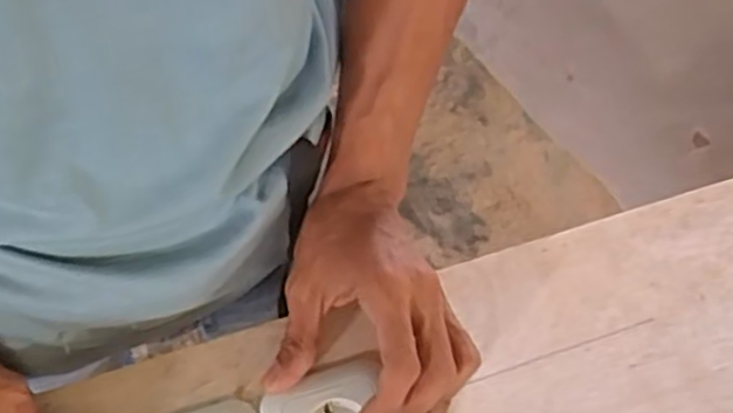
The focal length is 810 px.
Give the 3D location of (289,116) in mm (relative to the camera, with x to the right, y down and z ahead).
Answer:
(-42, -47, 431)

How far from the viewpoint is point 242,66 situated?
1.199 feet

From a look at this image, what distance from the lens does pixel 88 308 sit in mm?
433

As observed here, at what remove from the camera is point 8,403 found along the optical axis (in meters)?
0.417

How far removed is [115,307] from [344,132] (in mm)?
164

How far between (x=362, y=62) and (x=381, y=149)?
0.051 meters

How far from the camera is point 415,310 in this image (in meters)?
0.450

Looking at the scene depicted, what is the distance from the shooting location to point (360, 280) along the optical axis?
443mm

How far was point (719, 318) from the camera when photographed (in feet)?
1.737

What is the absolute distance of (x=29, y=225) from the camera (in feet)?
1.228

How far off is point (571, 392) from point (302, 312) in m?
0.170

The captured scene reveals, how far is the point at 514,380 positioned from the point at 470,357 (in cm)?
6.0

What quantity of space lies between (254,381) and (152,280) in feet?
0.304

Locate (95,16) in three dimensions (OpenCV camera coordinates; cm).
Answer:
(-10.3, -7.1, 30.3)

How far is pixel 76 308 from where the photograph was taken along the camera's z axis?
43.1 cm

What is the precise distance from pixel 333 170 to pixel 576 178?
3.444 feet

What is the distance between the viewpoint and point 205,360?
1.596 ft

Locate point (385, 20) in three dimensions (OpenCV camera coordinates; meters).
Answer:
(0.010, -0.103, 0.456)
